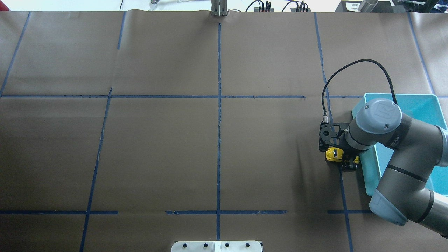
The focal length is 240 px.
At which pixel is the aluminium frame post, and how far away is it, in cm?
(218, 7), 99.0 cm
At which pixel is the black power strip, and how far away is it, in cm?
(304, 7), 112.9 cm
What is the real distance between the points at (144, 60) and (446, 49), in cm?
119.9
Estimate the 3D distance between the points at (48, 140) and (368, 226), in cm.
106.8
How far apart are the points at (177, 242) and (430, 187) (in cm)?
81.5
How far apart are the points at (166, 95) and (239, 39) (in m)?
0.371
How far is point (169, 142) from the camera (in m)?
0.836
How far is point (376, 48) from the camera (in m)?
0.981
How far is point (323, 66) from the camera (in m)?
0.945
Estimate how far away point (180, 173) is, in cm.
79.7
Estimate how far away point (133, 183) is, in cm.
78.6
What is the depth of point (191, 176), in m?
0.795
